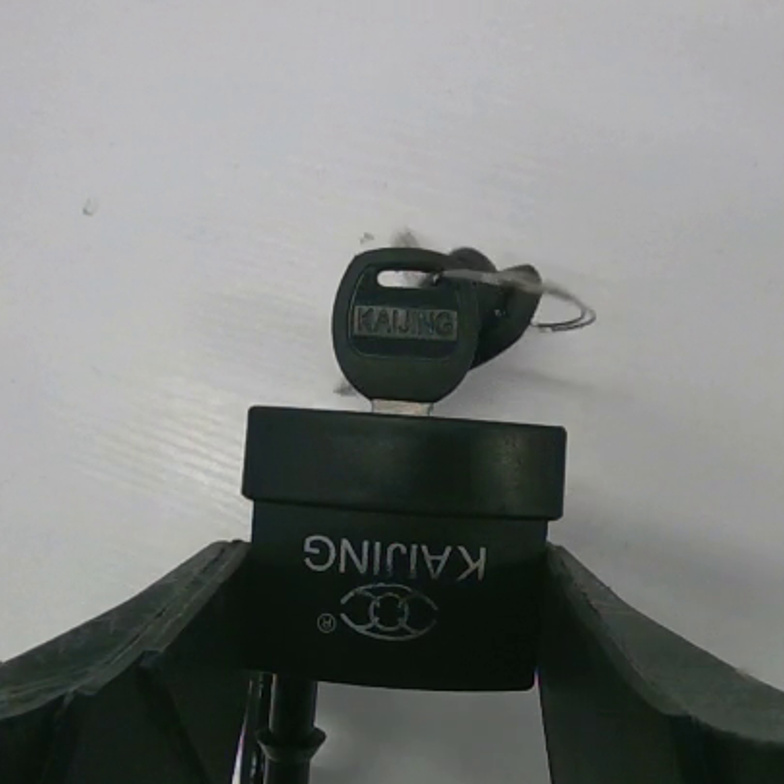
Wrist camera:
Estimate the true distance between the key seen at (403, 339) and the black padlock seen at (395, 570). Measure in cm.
Just about 4.1 centimeters.
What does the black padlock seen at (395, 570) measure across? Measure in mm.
About 50 millimeters, judging by the image.
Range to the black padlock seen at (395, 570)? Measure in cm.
Somewhere near 12.8 centimeters.
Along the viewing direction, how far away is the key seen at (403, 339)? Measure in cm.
13.5 centimeters.
